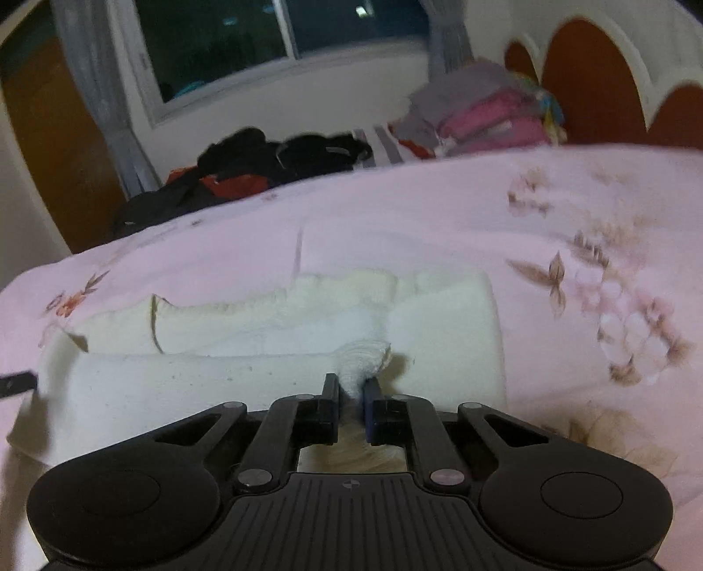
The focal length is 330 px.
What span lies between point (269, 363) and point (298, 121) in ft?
5.788

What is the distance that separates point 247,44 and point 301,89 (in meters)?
0.430

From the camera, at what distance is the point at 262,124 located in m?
1.574

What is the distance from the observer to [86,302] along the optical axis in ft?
1.035

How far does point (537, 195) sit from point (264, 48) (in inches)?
69.19

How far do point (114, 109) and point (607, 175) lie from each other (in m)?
2.122

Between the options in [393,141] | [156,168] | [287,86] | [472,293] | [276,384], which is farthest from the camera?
[156,168]

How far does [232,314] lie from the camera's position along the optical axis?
0.243 metres

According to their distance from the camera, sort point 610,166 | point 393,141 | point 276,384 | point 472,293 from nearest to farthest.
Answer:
point 276,384, point 472,293, point 610,166, point 393,141

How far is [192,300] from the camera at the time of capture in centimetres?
26.9

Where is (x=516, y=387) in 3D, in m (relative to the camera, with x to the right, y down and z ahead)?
(0.096, 0.048, 0.167)

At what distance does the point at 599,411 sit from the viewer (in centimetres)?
14.1

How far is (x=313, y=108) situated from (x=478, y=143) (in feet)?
3.220

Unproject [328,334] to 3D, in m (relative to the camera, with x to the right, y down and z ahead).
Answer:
(-0.014, 0.019, 0.207)

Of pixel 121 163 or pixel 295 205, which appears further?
pixel 121 163

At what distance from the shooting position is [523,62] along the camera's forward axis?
1.105m

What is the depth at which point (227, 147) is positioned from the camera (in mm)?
1219

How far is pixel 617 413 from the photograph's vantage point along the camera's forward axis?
0.443 ft

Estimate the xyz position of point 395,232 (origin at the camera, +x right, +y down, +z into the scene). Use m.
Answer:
(0.040, -0.063, 0.283)

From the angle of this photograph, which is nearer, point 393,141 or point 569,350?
point 569,350

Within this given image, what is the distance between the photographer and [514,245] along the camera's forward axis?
251mm

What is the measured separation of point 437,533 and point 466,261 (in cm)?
22.8
